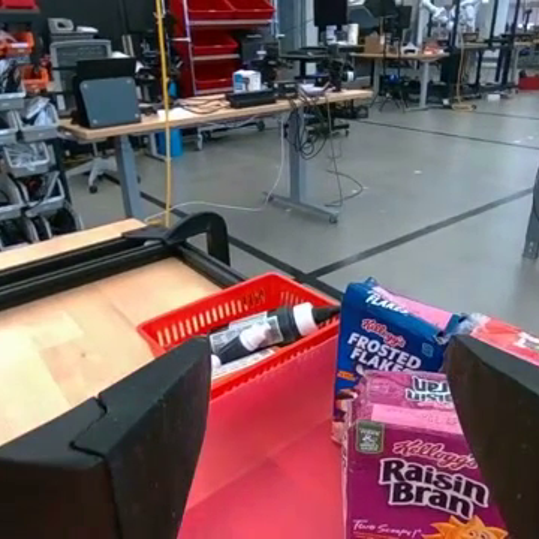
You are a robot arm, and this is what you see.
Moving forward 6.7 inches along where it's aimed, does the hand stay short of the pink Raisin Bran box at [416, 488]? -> nope
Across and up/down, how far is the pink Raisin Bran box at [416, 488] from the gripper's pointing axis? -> right by 50 millimeters, down by 109 millimeters
